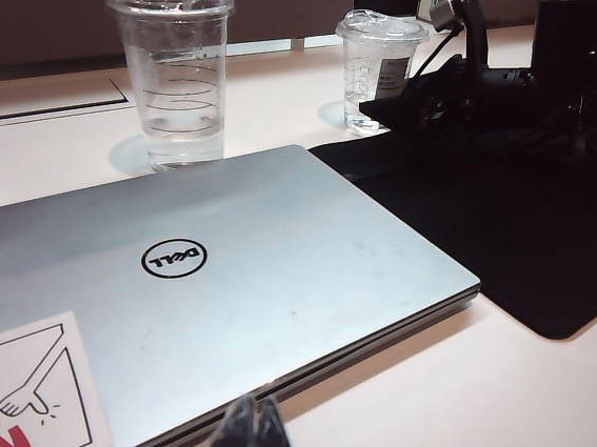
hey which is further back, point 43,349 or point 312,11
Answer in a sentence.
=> That would be point 312,11.
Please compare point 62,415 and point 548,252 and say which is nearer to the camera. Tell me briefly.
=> Point 62,415.
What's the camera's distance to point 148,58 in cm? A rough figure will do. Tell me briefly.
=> Maybe 37cm.
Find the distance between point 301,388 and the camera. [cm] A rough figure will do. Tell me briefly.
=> About 26cm.
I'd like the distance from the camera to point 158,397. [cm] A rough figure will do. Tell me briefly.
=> Somewhere near 23cm.
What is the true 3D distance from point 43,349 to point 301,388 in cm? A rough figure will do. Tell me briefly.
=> Looks like 13cm.
